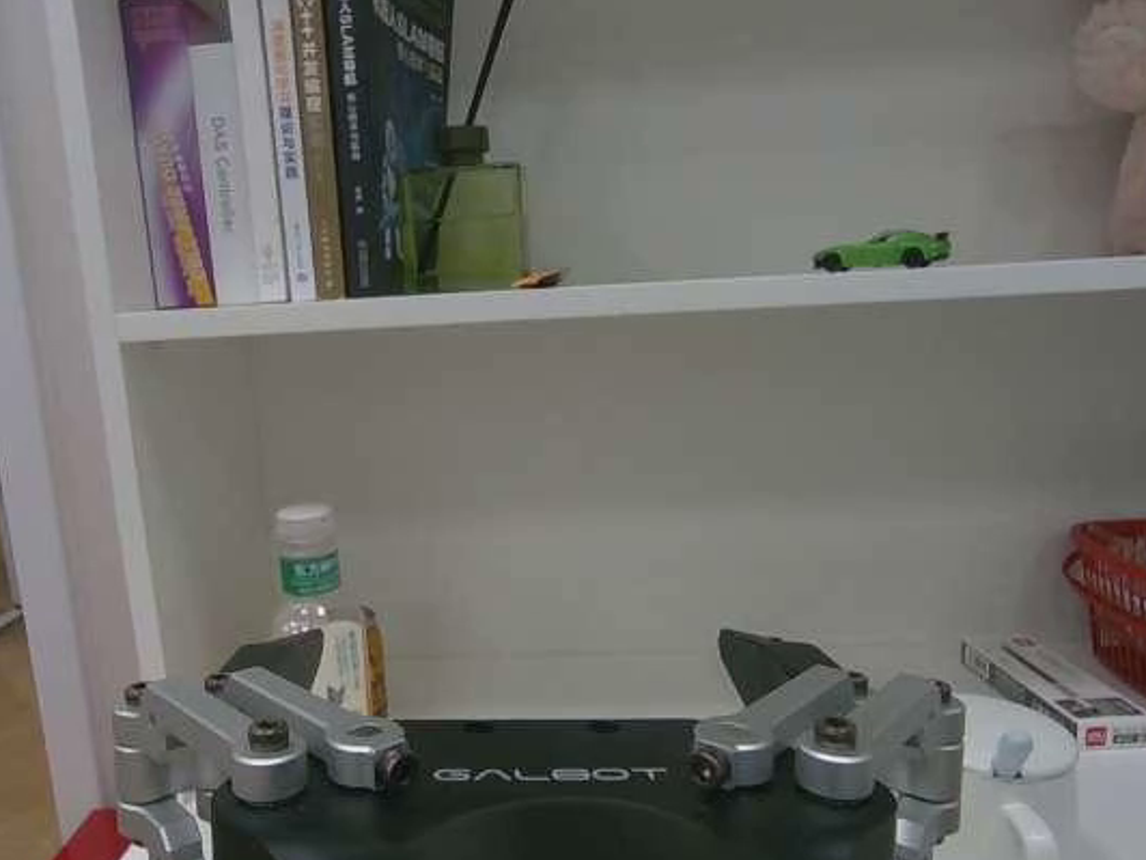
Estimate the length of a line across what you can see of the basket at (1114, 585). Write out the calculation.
Real size ≈ 13.3 cm
Edge pixels: (1114, 522), (1114, 673)
Size in the image = 673 - 522 = 151 px
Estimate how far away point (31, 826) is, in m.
1.845
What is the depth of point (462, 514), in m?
0.790
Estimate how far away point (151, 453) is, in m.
0.575
